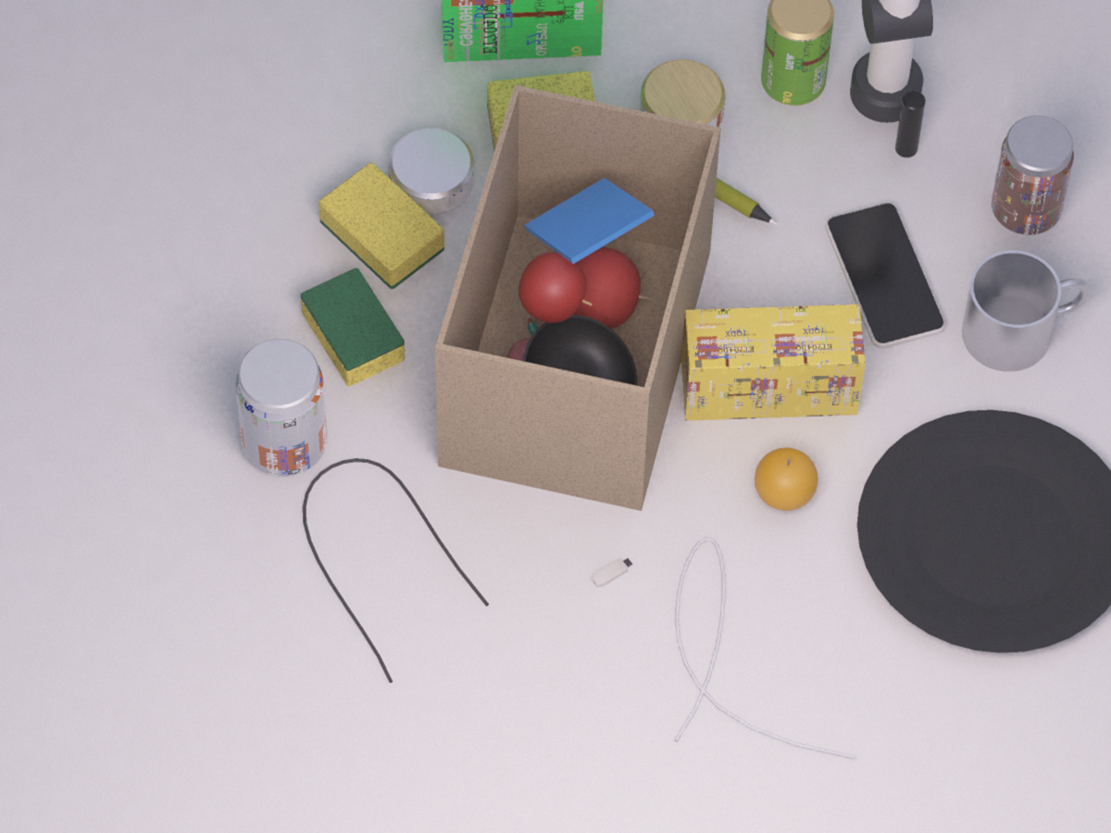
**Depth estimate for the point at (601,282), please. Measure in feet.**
12.8 feet.

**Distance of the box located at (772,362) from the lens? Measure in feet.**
12.6 feet.

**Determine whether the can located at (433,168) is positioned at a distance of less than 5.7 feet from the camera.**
No.

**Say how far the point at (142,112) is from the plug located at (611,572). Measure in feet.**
2.3 feet.

